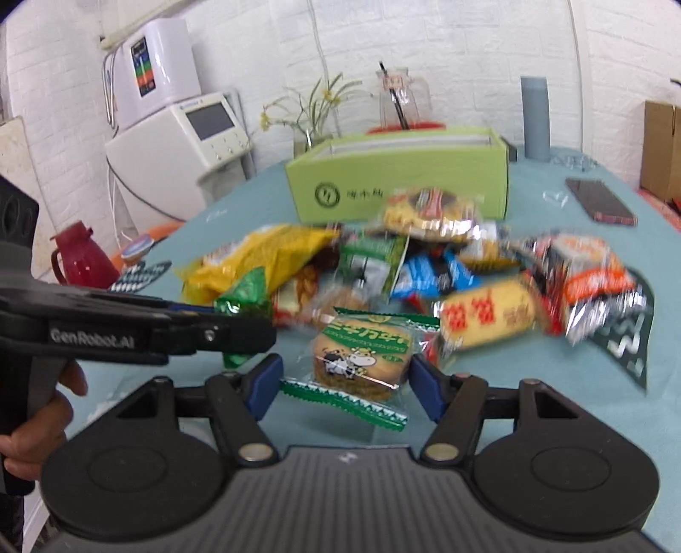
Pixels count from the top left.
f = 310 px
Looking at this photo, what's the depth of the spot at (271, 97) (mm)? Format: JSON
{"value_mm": 794}
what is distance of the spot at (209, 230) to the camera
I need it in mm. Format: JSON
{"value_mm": 519}
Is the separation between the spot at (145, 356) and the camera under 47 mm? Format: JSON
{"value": false}
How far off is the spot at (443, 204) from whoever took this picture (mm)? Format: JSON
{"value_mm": 270}
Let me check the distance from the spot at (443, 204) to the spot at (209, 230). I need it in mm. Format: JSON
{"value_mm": 418}
